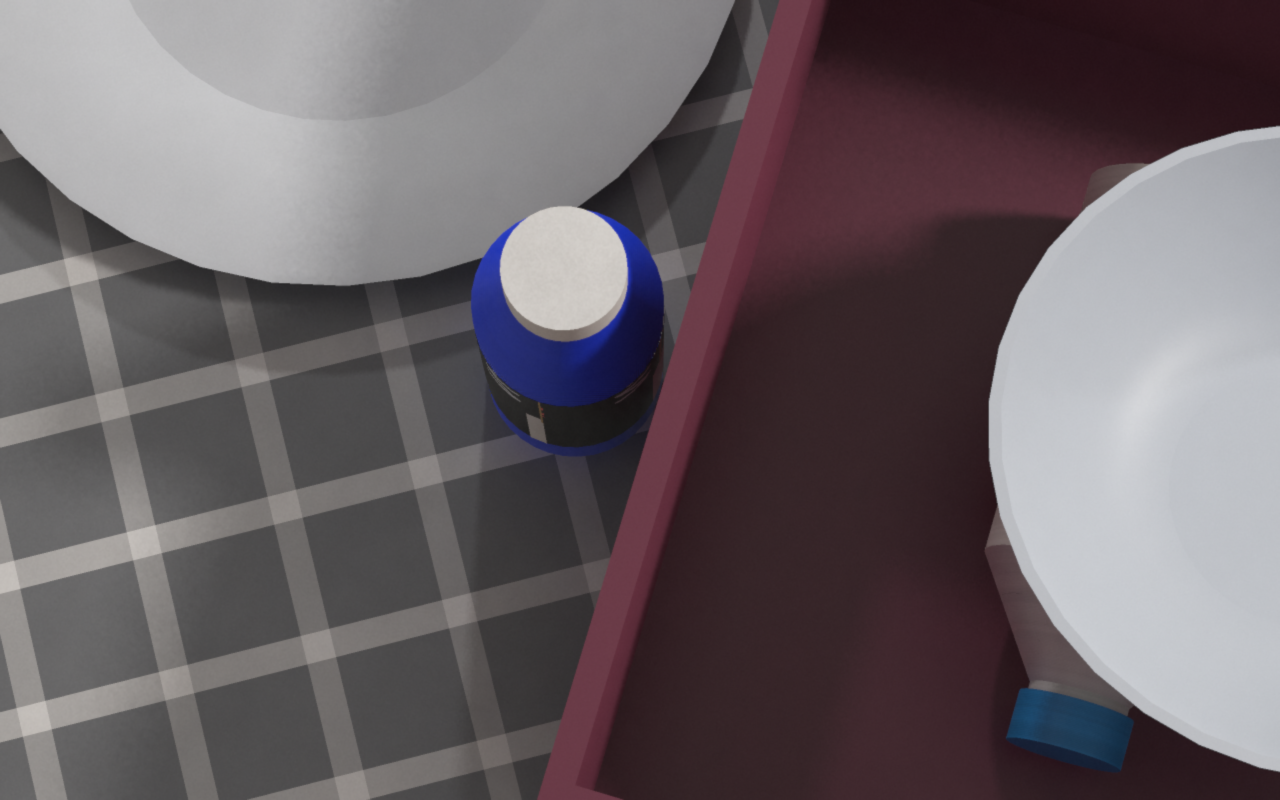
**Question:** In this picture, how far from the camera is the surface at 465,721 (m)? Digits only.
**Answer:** 0.914

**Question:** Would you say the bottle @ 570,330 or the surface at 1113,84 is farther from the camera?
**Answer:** surface at 1113,84

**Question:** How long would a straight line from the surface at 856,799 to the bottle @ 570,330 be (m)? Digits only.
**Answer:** 0.173

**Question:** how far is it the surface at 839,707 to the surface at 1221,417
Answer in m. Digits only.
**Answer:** 0.133

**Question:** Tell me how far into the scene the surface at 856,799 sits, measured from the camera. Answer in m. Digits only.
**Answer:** 0.907

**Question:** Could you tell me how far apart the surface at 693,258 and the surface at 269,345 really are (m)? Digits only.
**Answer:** 0.118

